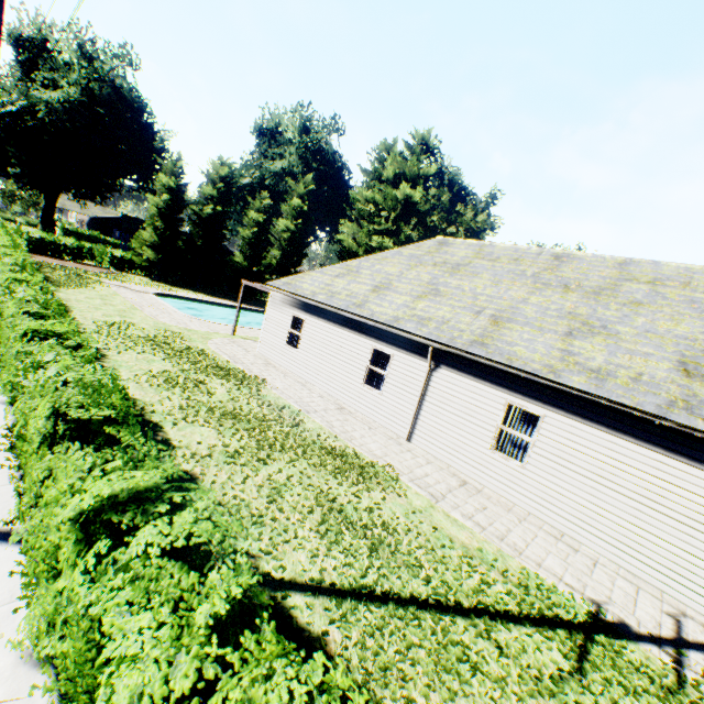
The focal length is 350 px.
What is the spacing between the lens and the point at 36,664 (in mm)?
3283

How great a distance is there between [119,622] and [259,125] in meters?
61.5

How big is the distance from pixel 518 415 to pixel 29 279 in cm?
1576

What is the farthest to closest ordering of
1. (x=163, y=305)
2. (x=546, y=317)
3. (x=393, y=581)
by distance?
(x=163, y=305) → (x=546, y=317) → (x=393, y=581)

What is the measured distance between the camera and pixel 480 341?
1041 centimetres

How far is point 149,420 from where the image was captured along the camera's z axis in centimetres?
823

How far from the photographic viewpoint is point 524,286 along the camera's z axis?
39.9 ft

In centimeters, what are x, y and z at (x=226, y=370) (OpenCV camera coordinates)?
(-486, 70, 1358)

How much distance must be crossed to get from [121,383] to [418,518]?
20.5 ft

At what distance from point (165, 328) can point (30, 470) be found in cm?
1445

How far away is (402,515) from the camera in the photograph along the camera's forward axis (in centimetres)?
743

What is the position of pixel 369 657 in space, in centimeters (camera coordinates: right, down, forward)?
(21, 369, 425)

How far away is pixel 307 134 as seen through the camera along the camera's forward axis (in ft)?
152

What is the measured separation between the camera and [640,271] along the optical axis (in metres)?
11.4

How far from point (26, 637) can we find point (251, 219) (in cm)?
4261

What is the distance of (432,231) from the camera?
147ft

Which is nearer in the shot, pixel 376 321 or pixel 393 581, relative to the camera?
pixel 393 581

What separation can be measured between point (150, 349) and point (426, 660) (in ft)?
43.6

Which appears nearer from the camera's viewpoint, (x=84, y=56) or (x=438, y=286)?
(x=438, y=286)

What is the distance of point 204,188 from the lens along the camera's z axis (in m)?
36.2

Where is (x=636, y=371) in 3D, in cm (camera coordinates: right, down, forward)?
(674, 46, 834)

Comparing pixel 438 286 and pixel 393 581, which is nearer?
pixel 393 581

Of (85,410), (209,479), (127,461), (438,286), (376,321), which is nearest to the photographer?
(127,461)
